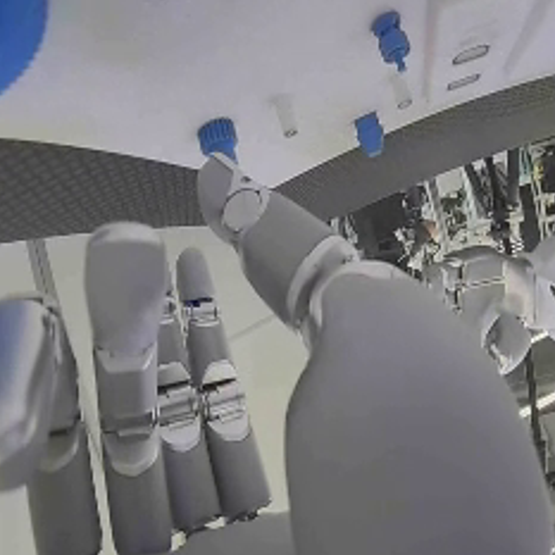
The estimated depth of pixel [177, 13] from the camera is 96 millimetres.
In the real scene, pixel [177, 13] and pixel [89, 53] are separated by 33 millimetres, point to point.
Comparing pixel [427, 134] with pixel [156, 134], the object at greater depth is pixel [427, 134].
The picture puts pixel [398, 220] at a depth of 1685 millimetres.
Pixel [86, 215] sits 223 millimetres from the camera.
